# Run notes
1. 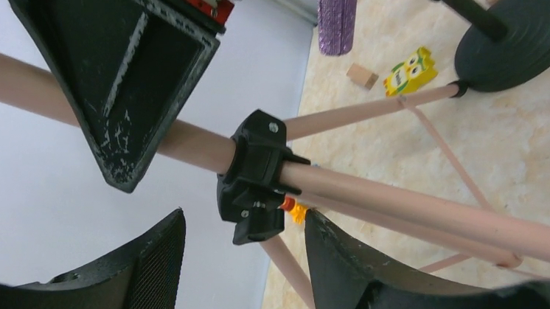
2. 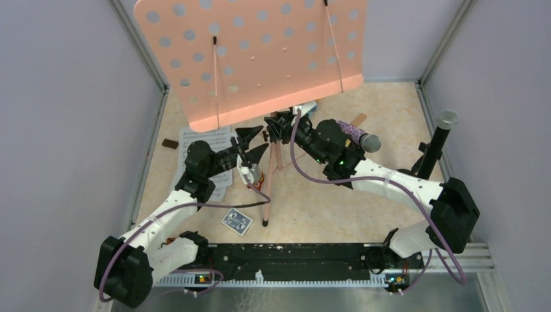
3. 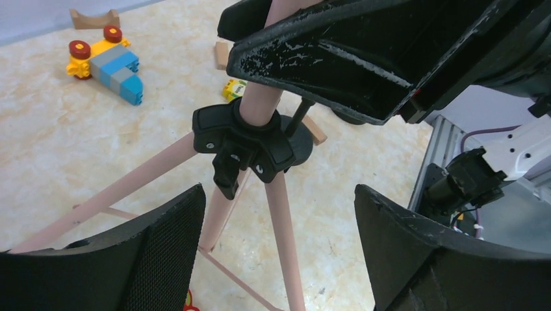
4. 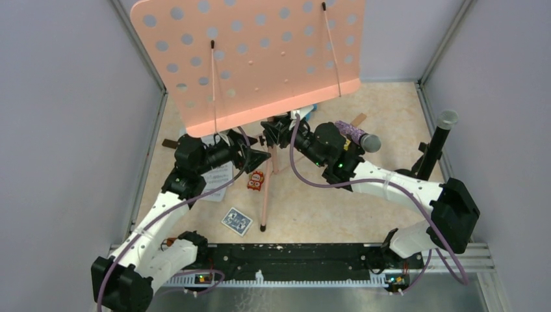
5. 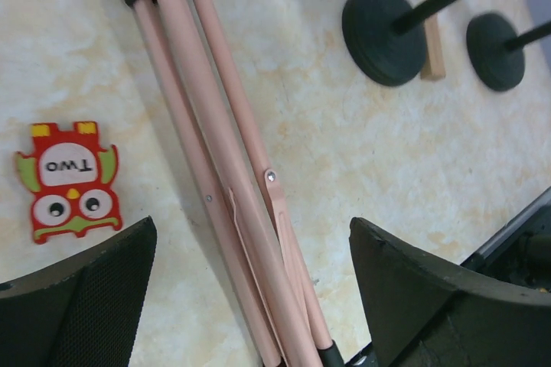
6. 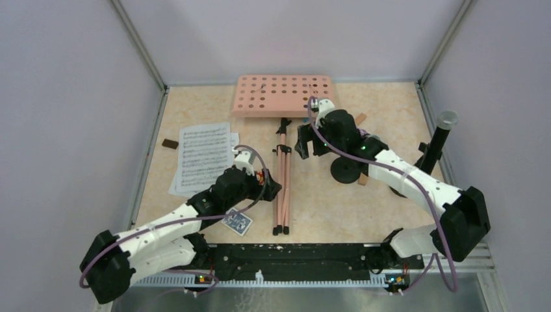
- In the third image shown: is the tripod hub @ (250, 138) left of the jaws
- yes
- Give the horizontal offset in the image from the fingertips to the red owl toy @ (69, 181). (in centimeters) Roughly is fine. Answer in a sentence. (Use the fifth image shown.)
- It comes to 11cm left.
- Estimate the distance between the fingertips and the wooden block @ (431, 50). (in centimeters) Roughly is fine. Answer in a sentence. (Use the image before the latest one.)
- The gap is 35cm.
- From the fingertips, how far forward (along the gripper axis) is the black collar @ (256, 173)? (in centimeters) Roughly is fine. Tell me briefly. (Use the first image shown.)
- Estimated 1cm.
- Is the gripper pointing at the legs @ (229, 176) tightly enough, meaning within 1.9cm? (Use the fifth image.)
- no
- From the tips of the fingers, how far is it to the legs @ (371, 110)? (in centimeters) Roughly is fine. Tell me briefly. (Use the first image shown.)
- 15cm.
